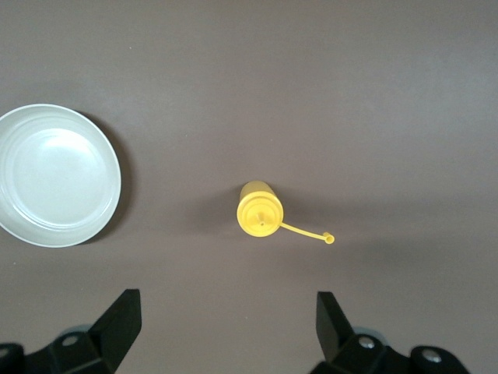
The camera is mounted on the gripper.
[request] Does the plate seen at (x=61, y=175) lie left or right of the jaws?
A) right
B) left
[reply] B
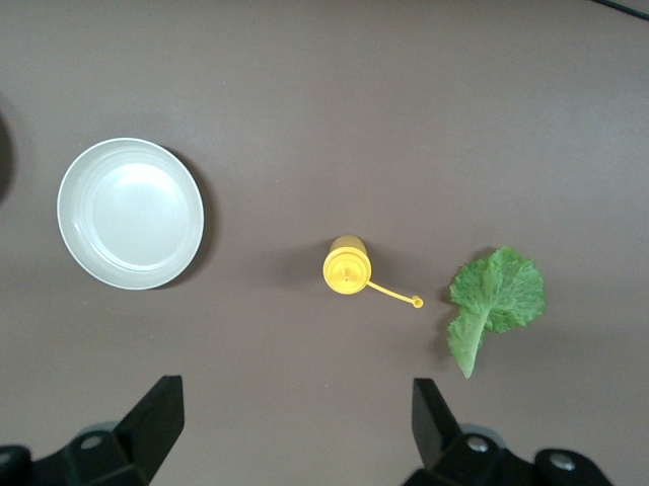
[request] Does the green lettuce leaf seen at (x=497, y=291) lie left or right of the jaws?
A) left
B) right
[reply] B
